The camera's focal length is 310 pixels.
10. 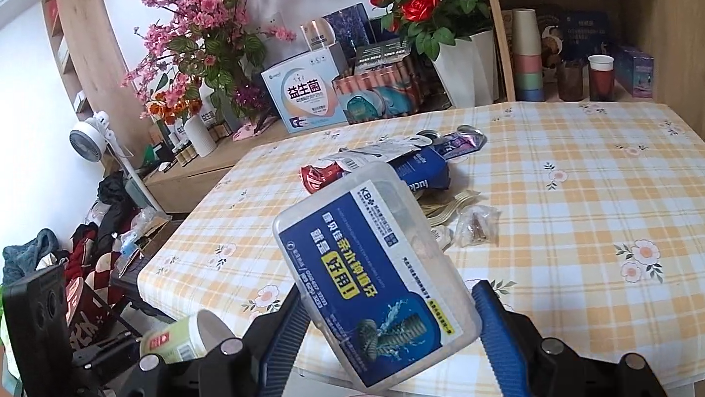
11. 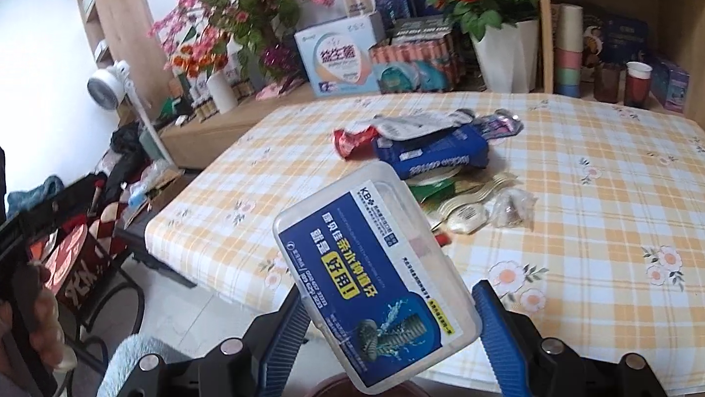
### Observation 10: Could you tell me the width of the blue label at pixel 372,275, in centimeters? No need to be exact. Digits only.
4

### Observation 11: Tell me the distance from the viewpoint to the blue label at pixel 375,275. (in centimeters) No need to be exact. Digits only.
10

